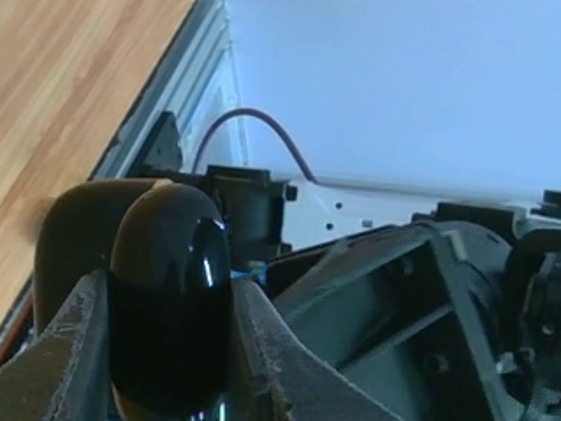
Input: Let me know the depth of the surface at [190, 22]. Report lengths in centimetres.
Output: 81.1 cm
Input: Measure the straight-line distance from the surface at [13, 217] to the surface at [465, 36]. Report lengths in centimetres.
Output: 56.0 cm
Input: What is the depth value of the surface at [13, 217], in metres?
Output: 0.499 m
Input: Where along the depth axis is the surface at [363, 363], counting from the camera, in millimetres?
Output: 206 mm
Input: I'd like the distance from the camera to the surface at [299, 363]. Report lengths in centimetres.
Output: 10.0 cm
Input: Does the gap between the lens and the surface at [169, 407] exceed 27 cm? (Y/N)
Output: N
